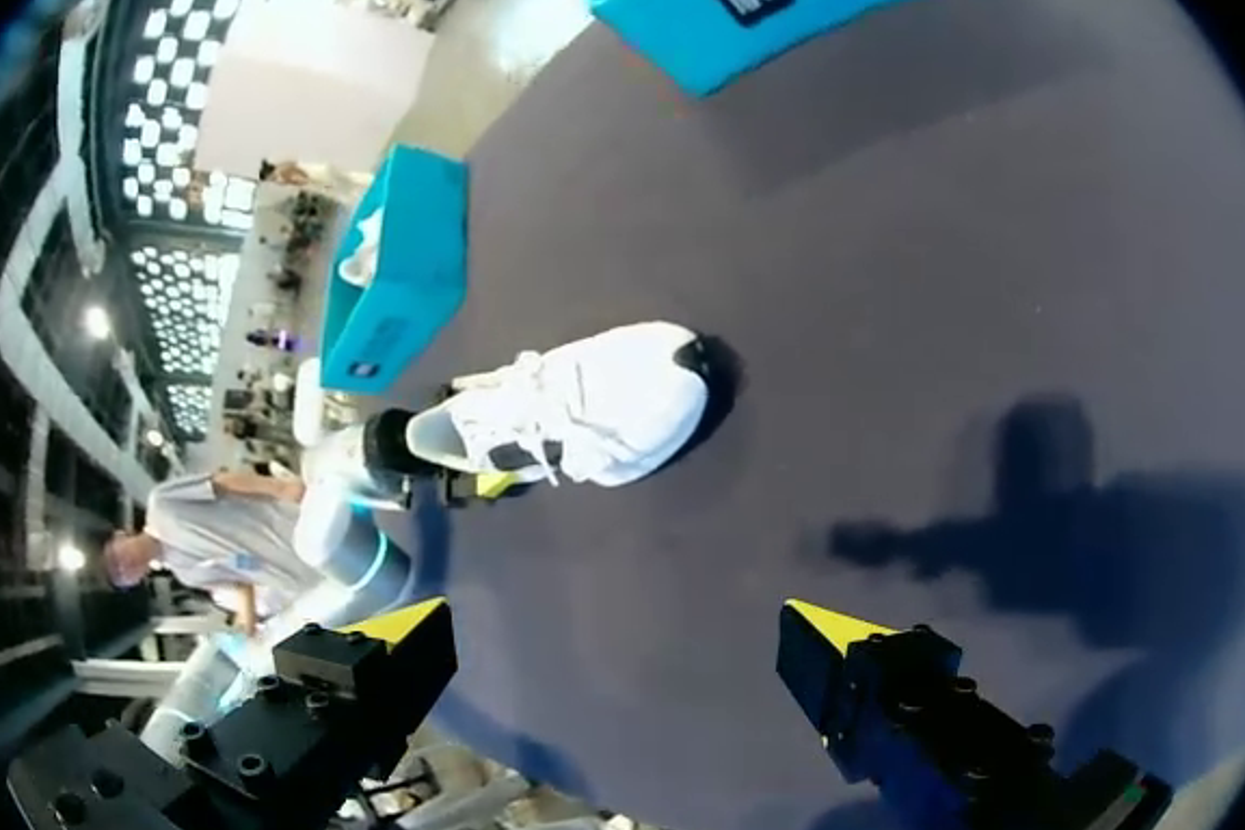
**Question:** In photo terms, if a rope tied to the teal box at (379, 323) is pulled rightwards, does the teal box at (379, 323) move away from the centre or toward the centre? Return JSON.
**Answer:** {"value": "toward the centre"}

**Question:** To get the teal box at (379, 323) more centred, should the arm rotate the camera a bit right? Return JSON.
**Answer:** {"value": "no"}

